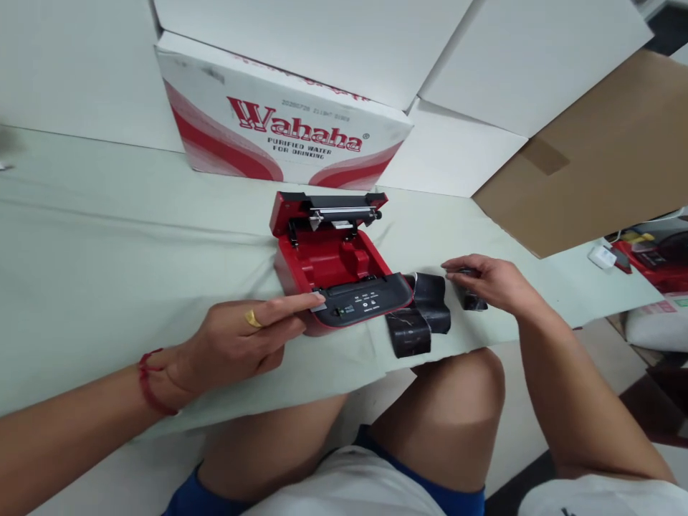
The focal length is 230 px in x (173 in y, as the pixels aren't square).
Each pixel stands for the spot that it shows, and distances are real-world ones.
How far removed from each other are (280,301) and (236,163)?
36.0cm

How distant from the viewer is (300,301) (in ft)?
0.632

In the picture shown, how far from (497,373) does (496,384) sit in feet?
0.062

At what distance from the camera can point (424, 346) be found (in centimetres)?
31.3

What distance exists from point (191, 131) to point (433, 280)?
464mm

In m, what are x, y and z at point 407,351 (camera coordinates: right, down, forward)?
(0.088, 0.169, 0.304)

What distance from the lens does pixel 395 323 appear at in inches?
12.52

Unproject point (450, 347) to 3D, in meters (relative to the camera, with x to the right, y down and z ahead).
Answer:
(0.164, 0.181, 0.333)

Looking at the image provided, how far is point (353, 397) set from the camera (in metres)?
0.679

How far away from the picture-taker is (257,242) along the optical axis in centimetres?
34.2

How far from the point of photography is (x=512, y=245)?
584 millimetres

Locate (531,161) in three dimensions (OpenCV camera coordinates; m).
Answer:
(0.456, -0.310, 0.502)

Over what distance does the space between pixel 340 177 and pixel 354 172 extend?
0.107 ft

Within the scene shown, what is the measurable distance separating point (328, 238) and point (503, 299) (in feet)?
0.823

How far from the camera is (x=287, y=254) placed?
0.853 feet

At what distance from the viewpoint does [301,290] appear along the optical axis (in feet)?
0.789

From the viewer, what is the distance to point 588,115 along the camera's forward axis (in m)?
0.419

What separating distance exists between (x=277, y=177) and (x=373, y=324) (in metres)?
0.384
